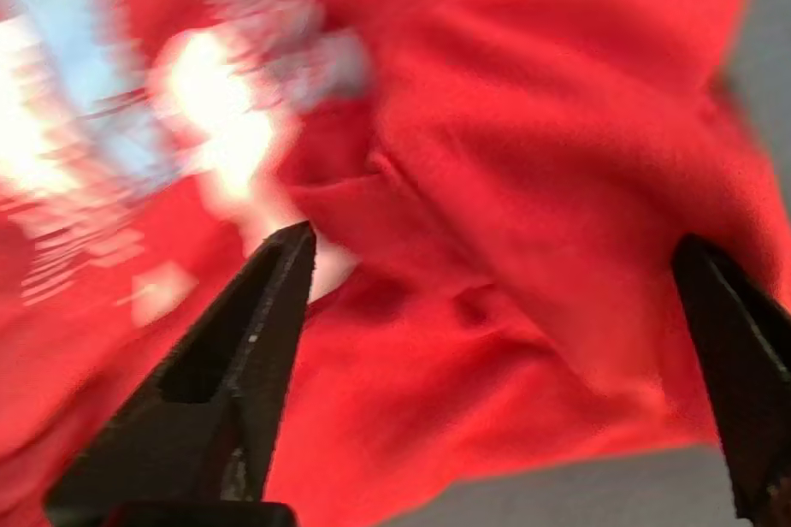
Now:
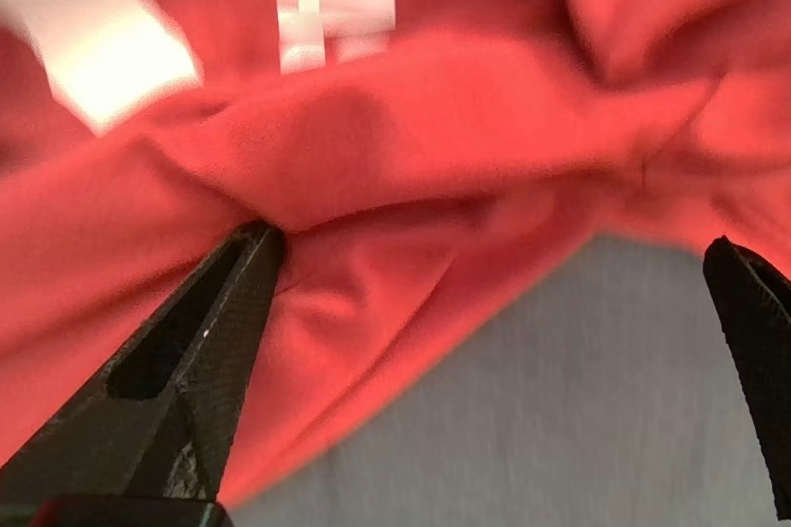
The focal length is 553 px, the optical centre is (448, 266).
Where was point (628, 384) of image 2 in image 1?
[624, 489]
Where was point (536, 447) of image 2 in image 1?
[543, 515]
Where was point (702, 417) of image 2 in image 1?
[676, 525]
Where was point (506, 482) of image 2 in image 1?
out of view
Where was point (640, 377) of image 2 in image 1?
[634, 486]
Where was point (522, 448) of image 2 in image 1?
[532, 514]
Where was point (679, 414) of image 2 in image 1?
[658, 519]
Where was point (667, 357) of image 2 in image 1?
[659, 476]
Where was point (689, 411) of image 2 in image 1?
[667, 518]
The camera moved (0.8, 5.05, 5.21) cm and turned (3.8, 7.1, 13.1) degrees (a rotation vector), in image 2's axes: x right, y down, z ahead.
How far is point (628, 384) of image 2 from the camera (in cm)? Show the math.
Match in image 1: (624, 489)
Lens distortion: small
Corrected for the turn = (624, 489) rotated by (-3.8, -7.1, -13.1) degrees = (604, 485)
Disparity in y = 485 - 384 = 101 px
Pixels from centre = 485 - 266 = 219 px
Depth = (focal length · move down - pixels from centre · move ahead) / disparity = (553 · 5.05 - 219 · 5.21) / 101 = (2792.65 - 1140.99) / 101 = 1651.66 / 101 = 16.4 cm
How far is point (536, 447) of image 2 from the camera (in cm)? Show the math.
Match in image 1: (543, 515)
Lens distortion: small
Corrected for the turn = (543, 515) rotated by (-3.8, -7.1, -13.1) degrees = (534, 534)
Disparity in y = 534 - 447 = 87 px
Pixels from centre = 534 - 266 = 268 px
Depth = (focal length · move down - pixels from centre · move ahead) / disparity = (553 · 5.05 - 268 · 5.21) / 87 = (2792.65 - 1396.28) / 87 = 1396.37 / 87 = 16.1 cm
